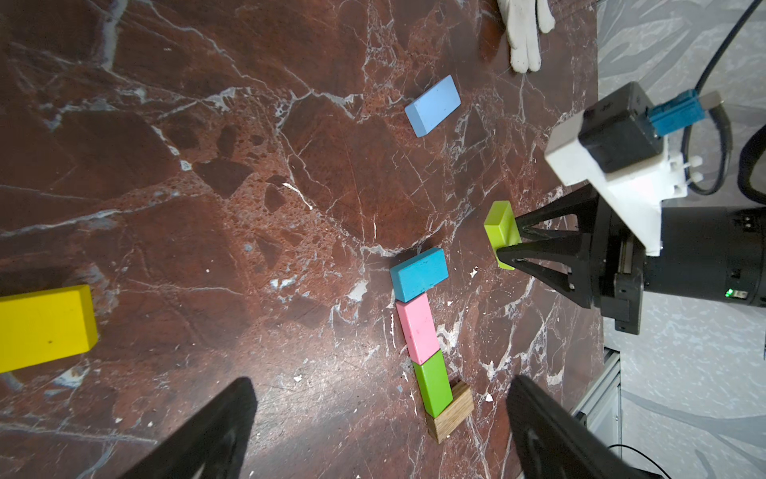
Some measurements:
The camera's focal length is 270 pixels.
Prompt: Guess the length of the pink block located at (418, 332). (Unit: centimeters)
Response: 6.1 cm.

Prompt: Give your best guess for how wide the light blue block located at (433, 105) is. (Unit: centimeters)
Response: It's about 3.0 cm across.

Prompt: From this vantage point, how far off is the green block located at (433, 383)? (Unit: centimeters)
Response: I'd estimate 27.1 cm.

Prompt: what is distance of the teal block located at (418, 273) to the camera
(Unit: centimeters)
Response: About 25.4 cm from the camera.

